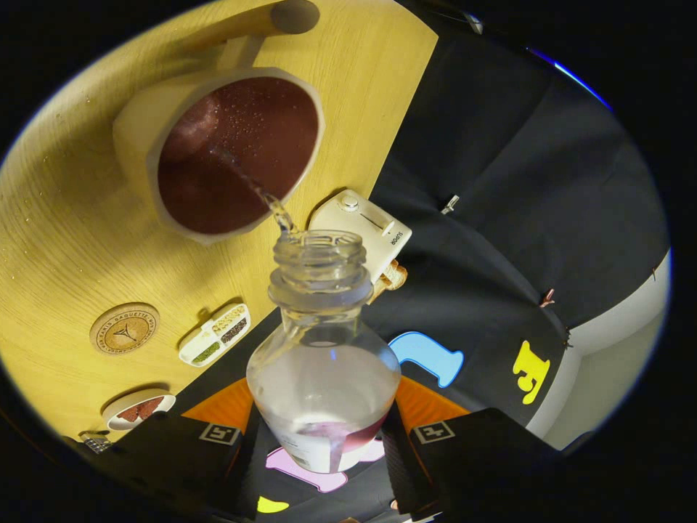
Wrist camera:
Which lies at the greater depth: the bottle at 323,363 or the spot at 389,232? the spot at 389,232
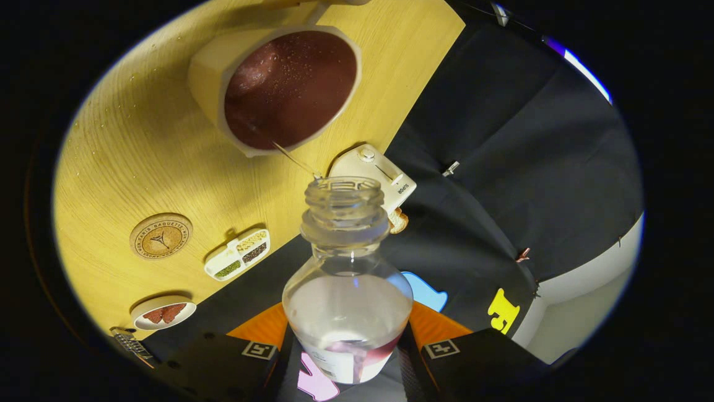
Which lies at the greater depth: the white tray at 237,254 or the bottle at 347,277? the white tray
